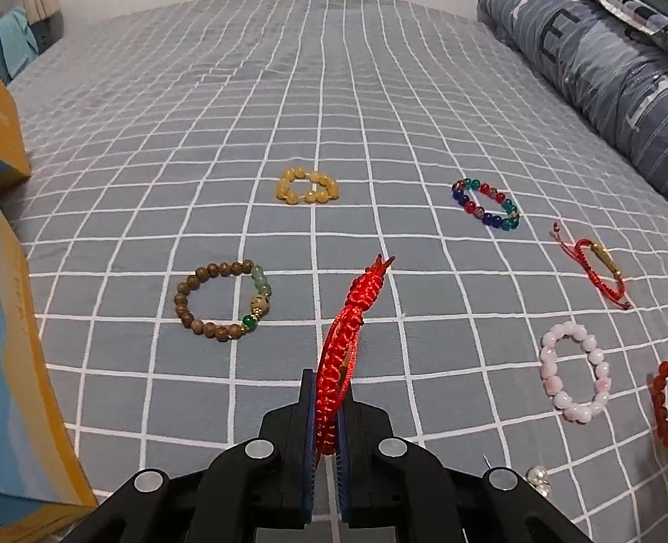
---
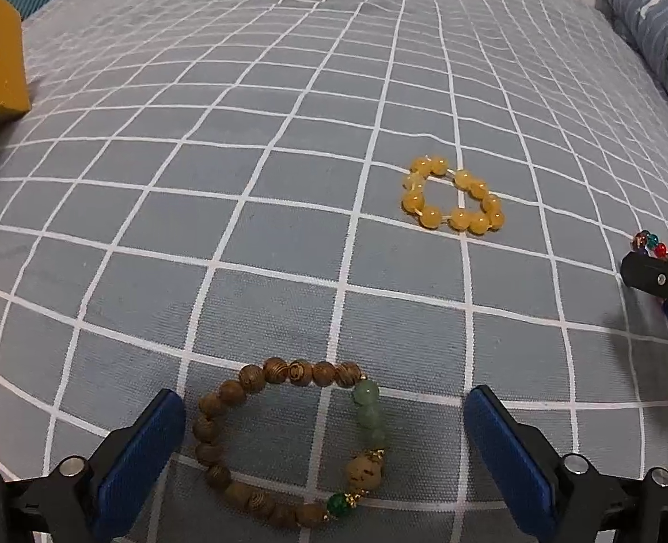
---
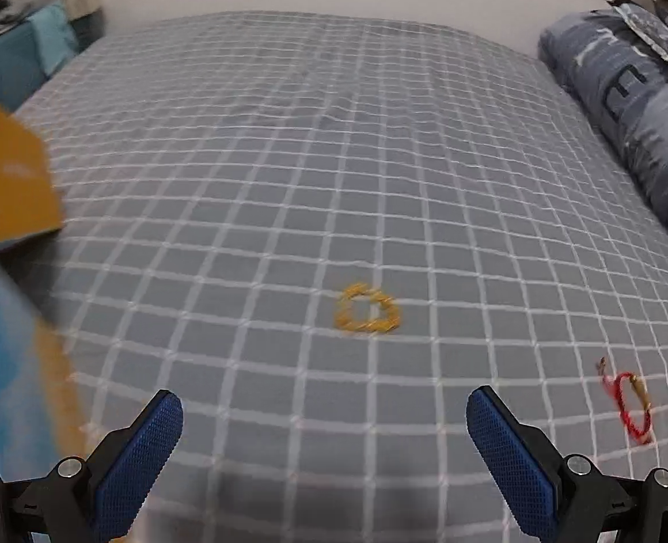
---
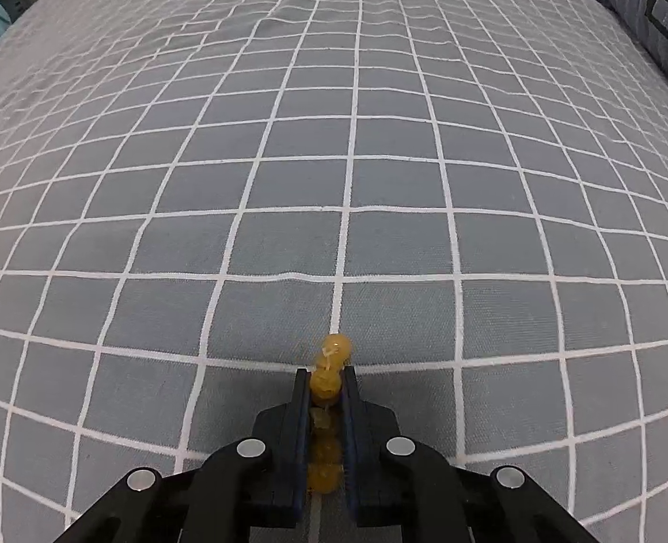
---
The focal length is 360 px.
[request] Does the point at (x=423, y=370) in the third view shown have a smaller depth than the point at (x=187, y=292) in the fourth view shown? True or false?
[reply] false
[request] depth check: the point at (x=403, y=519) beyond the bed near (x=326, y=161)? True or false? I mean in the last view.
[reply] false
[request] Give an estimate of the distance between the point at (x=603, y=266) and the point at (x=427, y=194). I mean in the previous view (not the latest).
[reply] 9.7 inches
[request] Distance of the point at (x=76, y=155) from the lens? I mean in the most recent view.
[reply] 7.7 inches
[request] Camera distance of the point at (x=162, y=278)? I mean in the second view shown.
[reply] 5.0 inches
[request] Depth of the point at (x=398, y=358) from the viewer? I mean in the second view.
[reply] 4.6 inches
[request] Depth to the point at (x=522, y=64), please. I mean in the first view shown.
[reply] 28.9 inches
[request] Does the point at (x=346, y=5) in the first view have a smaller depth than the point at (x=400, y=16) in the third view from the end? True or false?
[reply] false
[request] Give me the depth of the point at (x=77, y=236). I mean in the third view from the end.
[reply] 5.2 inches
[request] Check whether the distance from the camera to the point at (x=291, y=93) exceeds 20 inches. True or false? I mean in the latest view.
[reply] false
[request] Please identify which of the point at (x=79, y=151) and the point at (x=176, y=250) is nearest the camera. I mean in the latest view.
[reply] the point at (x=176, y=250)
